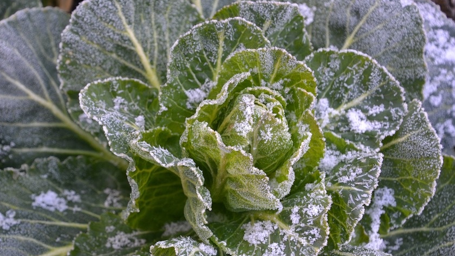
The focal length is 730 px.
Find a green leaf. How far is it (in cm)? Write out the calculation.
Position in the image: (26, 91)
Endpoints: (8, 18), (42, 155)
Span in pixels = √((42 - 8)² + (155 - 18)²) = 141 px
Actual span ≈ 12.3 cm
Depth = focal length × actual span / span in pixels = 730 × 12.3 / 141 = 63.7 cm
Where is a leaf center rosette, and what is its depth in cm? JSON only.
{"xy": [261, 160], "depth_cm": 51.3}
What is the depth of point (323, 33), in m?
0.622
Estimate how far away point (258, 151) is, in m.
0.505
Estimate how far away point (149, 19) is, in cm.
60.7
